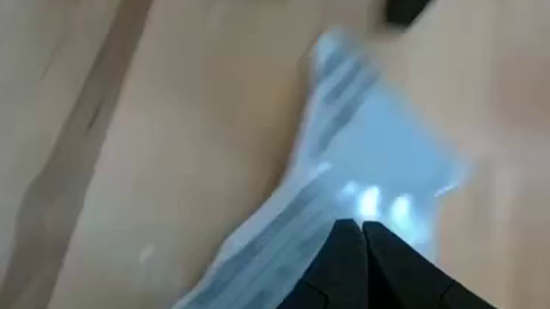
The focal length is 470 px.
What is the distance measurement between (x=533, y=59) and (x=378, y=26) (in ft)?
0.265

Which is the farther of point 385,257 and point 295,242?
point 295,242

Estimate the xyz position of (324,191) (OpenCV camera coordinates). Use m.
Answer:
(0.014, 0.010, 0.132)

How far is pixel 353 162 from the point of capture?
0.143 m

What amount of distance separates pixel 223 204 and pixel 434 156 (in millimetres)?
76

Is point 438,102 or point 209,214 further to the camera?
point 438,102

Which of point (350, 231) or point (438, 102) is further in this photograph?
point (438, 102)

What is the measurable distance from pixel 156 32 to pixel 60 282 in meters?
0.065

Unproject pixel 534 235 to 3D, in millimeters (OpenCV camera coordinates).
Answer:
(97, 30, 167)

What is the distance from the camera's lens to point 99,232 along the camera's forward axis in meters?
0.110

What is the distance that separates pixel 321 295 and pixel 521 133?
5.72 inches

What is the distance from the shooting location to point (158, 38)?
0.128 metres

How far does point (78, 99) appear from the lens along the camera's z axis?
0.116 metres

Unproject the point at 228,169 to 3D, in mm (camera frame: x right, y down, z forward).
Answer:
(-12, 4, 125)

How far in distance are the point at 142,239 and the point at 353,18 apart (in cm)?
9.7

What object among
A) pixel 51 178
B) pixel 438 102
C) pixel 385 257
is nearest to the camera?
pixel 385 257

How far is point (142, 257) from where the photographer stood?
0.112 meters

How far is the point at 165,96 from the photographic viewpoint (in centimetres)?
12.4

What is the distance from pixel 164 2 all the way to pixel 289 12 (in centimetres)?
3.8

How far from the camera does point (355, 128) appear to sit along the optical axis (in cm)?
14.6

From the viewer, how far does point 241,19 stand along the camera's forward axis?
0.139 meters

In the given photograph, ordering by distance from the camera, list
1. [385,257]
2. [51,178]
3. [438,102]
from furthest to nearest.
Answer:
[438,102] > [51,178] > [385,257]

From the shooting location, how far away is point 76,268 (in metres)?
0.107
